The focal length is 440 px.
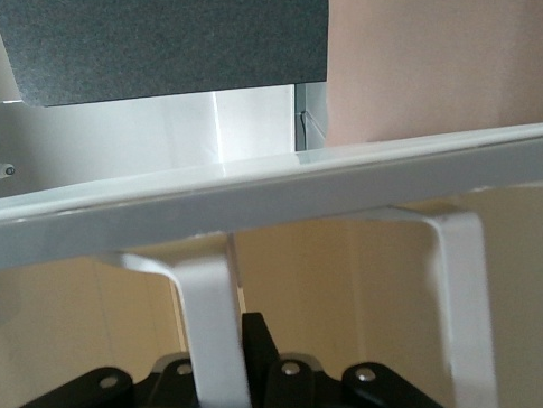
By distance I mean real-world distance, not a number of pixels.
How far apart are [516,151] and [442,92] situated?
201 millimetres

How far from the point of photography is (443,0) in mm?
271

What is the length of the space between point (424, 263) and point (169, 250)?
0.074 meters

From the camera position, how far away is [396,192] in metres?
0.104

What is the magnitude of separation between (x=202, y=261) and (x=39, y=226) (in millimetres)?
37

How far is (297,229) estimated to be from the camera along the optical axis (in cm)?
29.1

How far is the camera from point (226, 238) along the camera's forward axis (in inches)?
4.18

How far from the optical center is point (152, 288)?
27.8cm

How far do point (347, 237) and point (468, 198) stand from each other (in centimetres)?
16.5

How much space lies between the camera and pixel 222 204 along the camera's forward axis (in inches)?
3.88

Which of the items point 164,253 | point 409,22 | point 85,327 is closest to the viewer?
point 164,253

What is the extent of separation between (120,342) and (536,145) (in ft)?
0.656

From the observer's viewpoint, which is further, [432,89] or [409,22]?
[409,22]

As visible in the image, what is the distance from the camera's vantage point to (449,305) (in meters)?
0.116

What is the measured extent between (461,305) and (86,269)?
0.498 ft

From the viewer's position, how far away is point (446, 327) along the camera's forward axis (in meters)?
0.119

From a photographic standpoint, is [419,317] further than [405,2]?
No

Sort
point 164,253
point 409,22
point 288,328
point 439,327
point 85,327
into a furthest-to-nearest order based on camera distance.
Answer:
point 409,22
point 288,328
point 85,327
point 439,327
point 164,253

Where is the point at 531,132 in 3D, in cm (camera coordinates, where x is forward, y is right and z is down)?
(10.8, 6.5, -1.8)

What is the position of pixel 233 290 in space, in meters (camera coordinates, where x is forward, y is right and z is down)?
(0.105, -0.009, 0.021)

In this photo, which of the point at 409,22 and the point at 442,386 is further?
the point at 409,22

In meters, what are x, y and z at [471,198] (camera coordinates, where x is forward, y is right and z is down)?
(0.126, 0.058, -0.002)

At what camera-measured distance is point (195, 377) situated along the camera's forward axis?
10.5 cm
